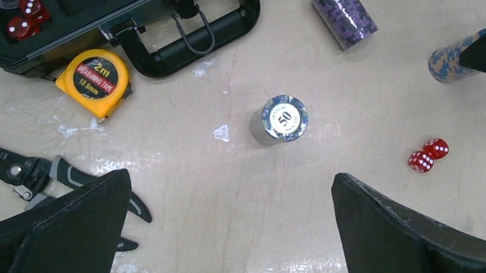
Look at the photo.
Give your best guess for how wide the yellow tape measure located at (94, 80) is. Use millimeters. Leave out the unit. 57
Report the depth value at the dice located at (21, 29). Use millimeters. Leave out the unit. 297
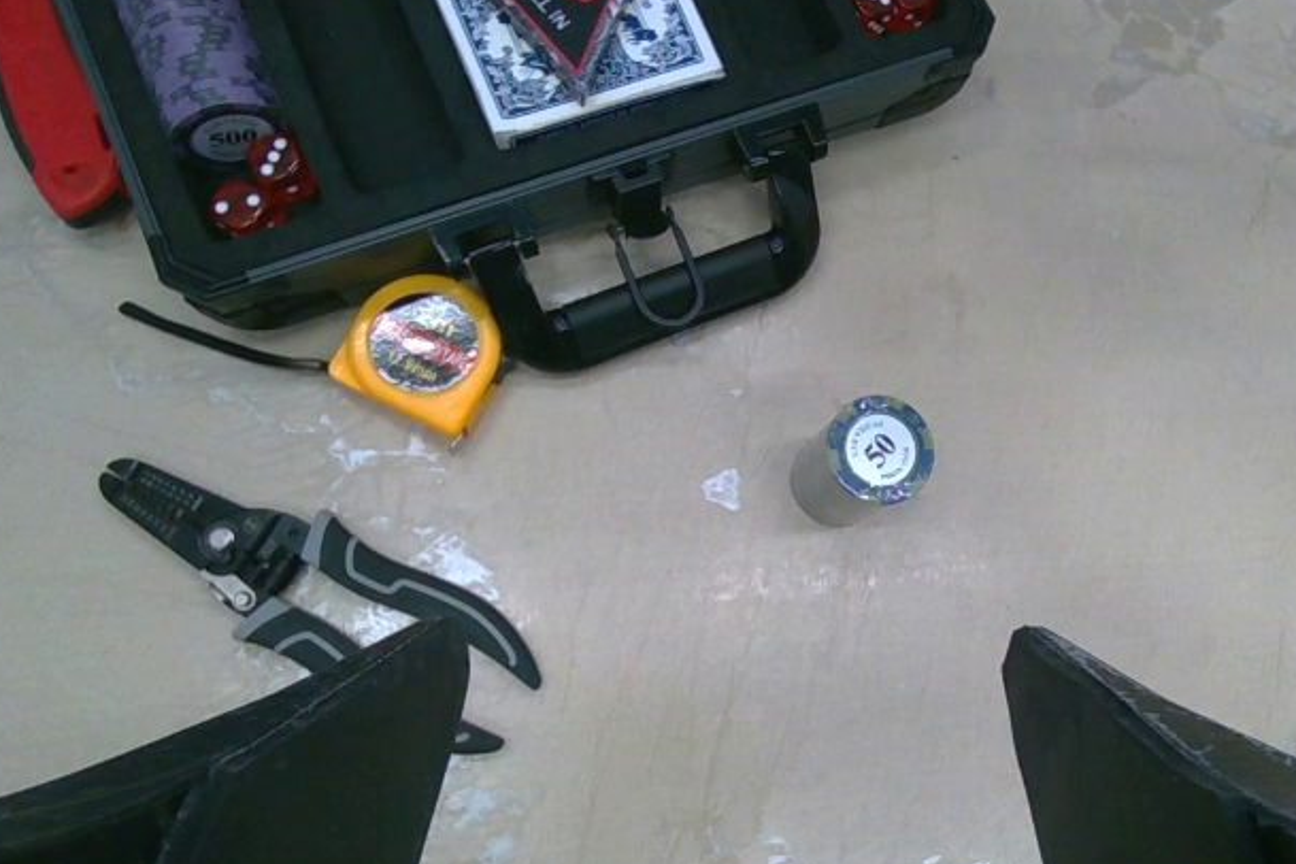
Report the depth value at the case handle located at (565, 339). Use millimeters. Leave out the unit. 361
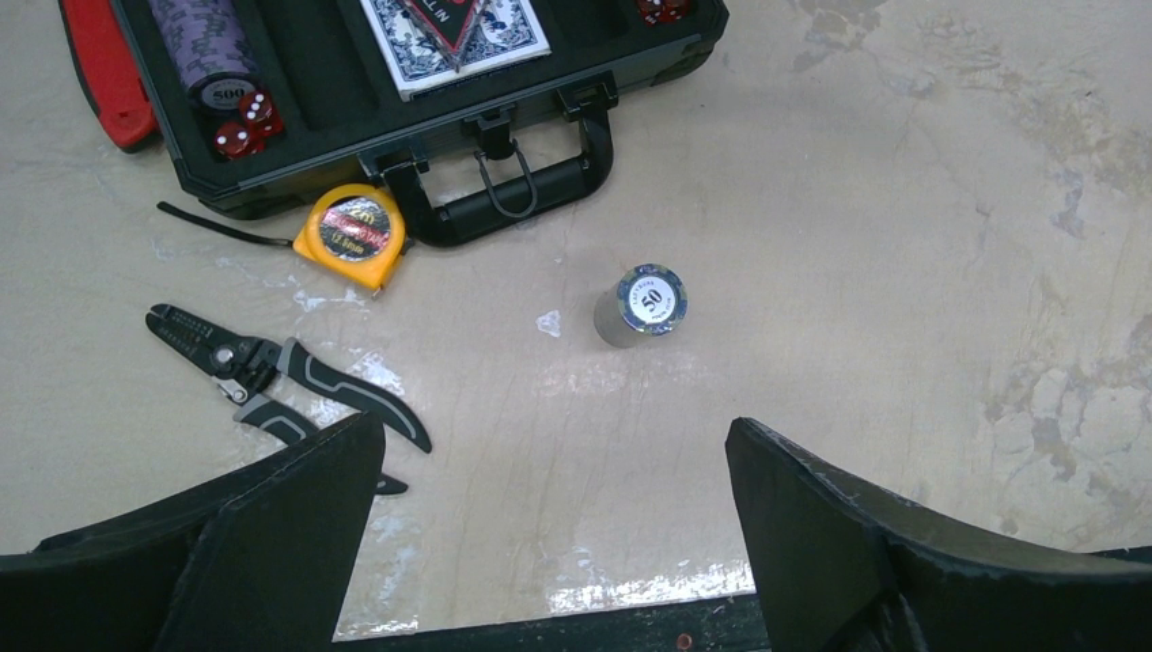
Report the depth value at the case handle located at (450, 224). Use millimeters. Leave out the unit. 352
